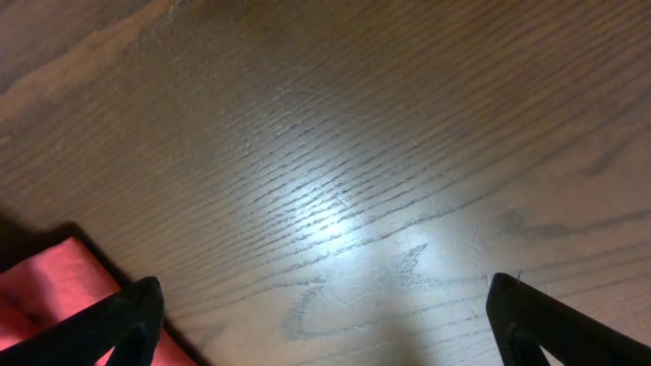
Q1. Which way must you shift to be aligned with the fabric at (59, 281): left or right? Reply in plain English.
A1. For alignment with the fabric at (59, 281), the direction of travel is left.

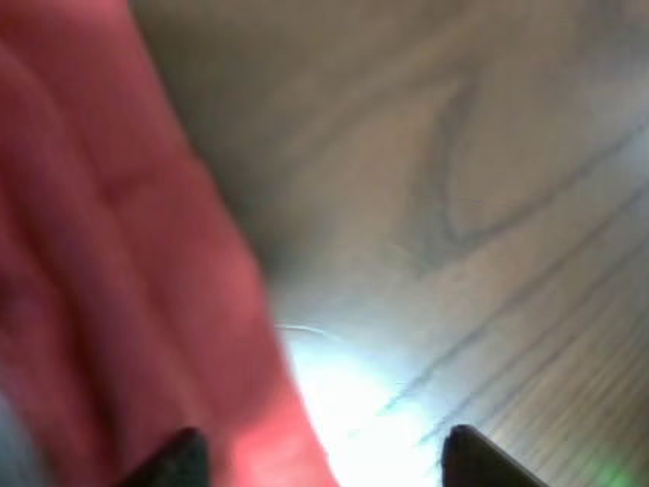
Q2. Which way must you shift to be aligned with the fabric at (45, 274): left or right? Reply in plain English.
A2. For alignment with the fabric at (45, 274), the direction of travel is left.

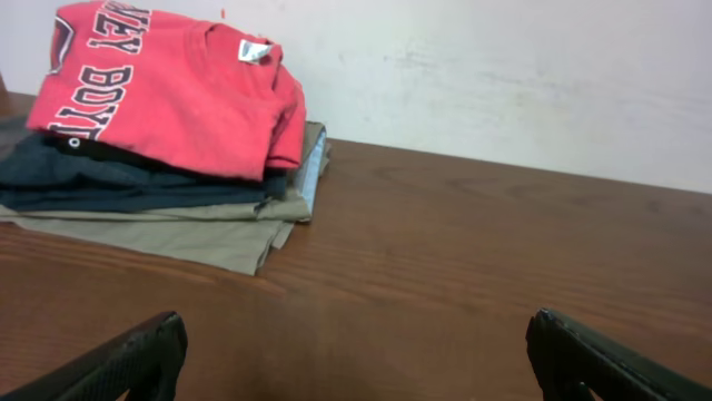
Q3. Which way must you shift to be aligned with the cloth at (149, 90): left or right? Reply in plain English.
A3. For alignment with the cloth at (149, 90), the direction of travel is left.

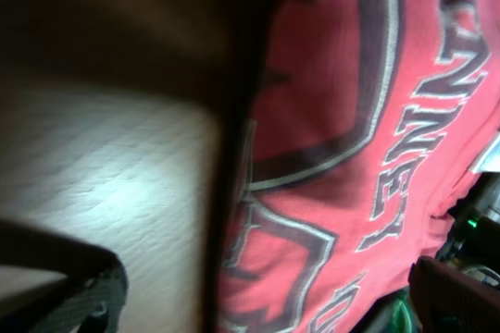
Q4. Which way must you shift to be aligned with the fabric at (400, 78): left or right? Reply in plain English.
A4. For alignment with the fabric at (400, 78), the direction of travel is right.

